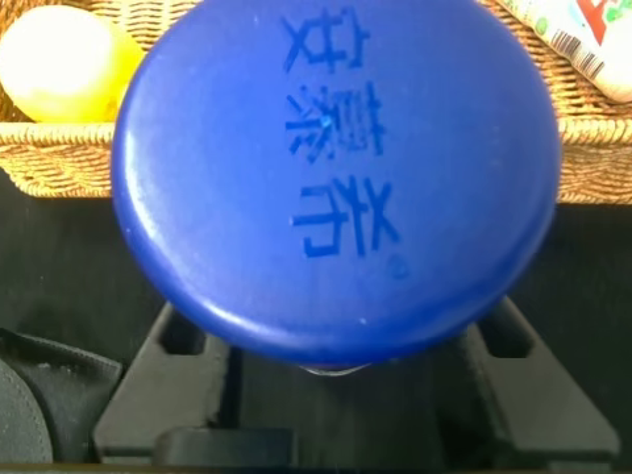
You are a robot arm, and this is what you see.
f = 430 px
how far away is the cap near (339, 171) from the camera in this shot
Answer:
7.1 centimeters
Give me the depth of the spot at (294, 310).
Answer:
6.5 centimeters
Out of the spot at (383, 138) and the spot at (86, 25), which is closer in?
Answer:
the spot at (383, 138)
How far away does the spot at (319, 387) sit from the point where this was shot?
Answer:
19.5 centimeters
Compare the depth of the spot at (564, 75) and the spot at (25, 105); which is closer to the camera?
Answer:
the spot at (25, 105)
